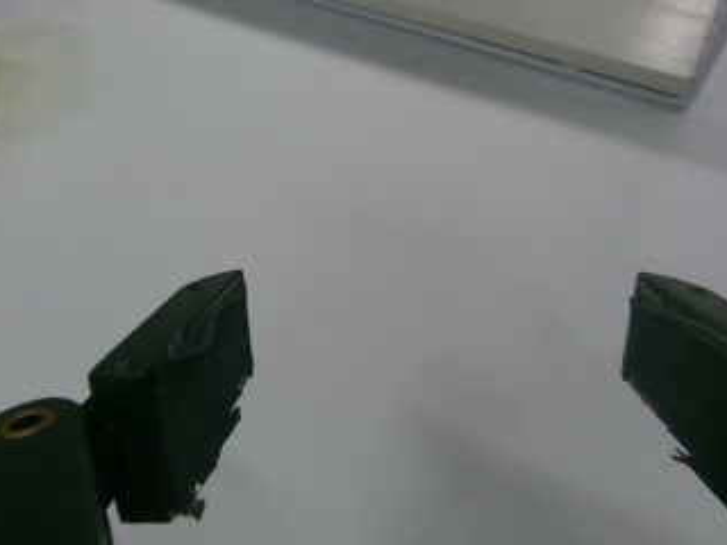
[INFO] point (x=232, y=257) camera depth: 7.4 in
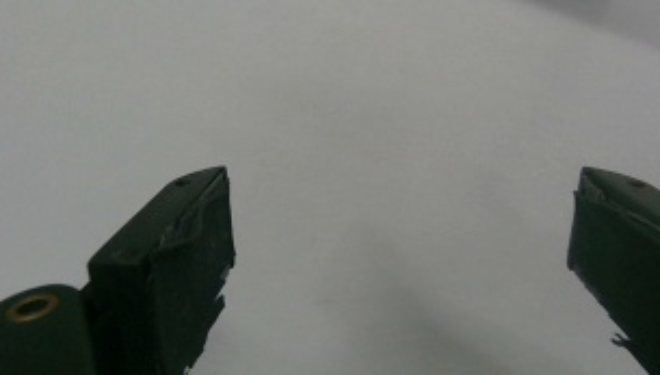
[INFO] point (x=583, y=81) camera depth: 7.3 in
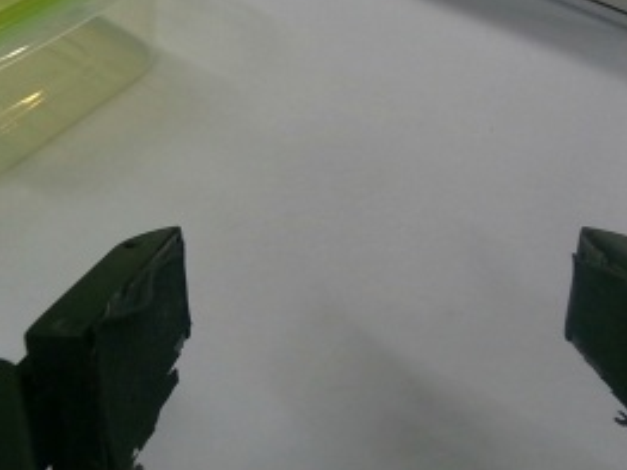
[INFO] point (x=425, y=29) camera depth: 8.4 in
